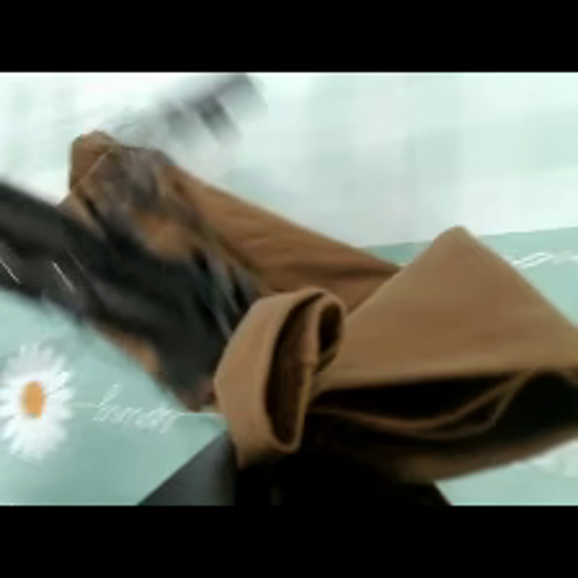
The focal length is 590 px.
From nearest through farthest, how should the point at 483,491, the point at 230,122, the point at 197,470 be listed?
the point at 197,470
the point at 483,491
the point at 230,122

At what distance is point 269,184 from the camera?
0.48 meters

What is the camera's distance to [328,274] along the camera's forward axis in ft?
1.40

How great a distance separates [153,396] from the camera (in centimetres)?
52.6

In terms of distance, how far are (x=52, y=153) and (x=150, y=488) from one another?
0.37 meters

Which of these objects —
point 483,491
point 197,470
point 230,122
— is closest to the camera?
point 197,470

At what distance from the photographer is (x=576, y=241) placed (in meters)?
0.36

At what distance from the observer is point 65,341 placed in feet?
1.96

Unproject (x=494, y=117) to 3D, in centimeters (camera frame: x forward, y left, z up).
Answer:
(39.4, -16.1, 13.5)

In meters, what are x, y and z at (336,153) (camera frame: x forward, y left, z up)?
(0.454, -0.066, 0.129)

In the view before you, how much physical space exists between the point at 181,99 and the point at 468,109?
26.4 cm

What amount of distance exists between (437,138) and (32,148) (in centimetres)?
45.5

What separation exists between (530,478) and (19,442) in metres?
0.49

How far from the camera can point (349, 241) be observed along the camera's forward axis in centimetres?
44.0

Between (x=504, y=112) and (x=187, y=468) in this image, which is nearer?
(x=187, y=468)

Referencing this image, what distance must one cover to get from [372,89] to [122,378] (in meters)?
0.33

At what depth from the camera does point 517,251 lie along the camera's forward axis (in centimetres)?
37.6

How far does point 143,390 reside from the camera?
53.3 cm

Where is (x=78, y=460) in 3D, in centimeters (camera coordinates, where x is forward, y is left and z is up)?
(56.9, 16.6, -13.4)

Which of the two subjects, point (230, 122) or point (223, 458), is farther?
point (230, 122)

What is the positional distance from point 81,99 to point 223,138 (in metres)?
0.20

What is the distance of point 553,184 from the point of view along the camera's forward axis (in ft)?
1.21

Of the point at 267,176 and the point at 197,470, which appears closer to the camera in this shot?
the point at 197,470
